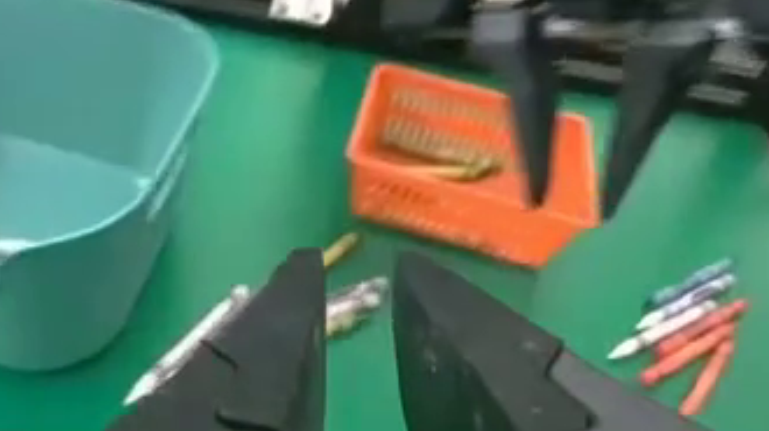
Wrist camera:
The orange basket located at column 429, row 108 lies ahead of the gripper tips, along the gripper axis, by 0.43 meters.
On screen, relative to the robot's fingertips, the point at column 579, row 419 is lower.
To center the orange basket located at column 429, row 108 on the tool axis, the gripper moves 0.09 meters right and 0.10 meters down.
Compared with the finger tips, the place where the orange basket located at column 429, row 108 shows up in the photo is higher.
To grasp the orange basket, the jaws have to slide right.
